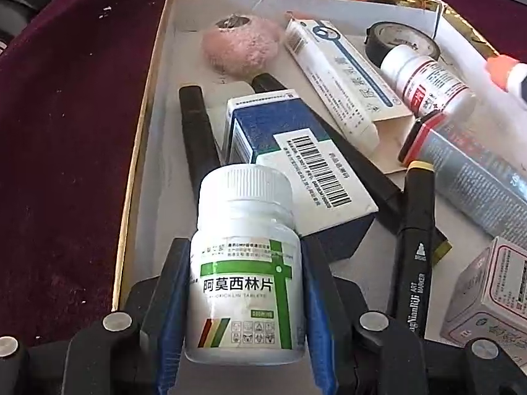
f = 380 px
[request] For this image, determine the depth of the small white box seen at (x=509, y=298). Round it.
[reply] 0.10 meters.
[request] The white bottle seen at (x=245, y=282) to the small white box seen at (x=509, y=298), how far? Round it.
[reply] 0.10 meters.
[request] Does the white bottle seen at (x=245, y=282) measure wider than 0.06 meters across? True or false?
[reply] False.
